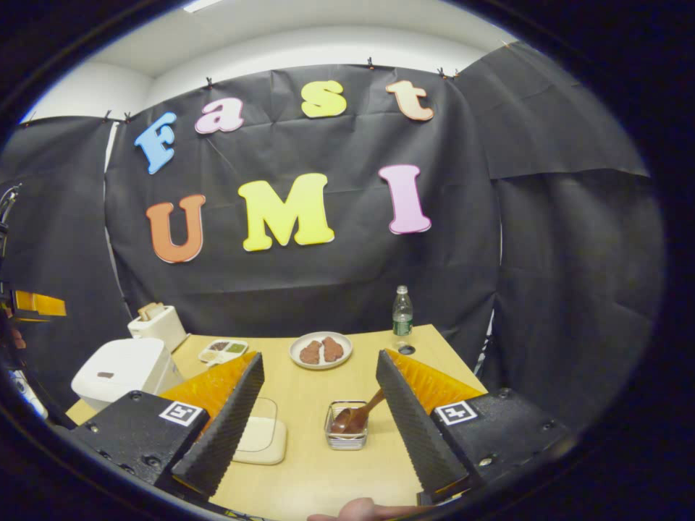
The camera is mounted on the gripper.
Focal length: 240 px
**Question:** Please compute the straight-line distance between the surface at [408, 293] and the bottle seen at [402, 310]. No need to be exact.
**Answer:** 28 cm.

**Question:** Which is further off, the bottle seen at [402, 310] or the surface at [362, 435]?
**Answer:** The bottle seen at [402, 310].

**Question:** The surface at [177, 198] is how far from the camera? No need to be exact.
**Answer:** 76 cm.

